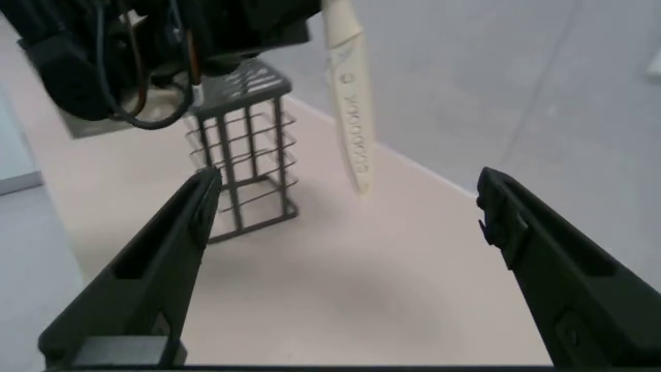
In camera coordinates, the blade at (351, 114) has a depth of 22.0 centimetres.
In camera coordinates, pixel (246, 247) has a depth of 48.6 centimetres.
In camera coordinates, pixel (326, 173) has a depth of 66.0 centimetres.
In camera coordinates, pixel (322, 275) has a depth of 45.7 centimetres.
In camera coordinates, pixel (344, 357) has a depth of 37.0 centimetres.
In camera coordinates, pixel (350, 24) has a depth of 19.9 centimetres.
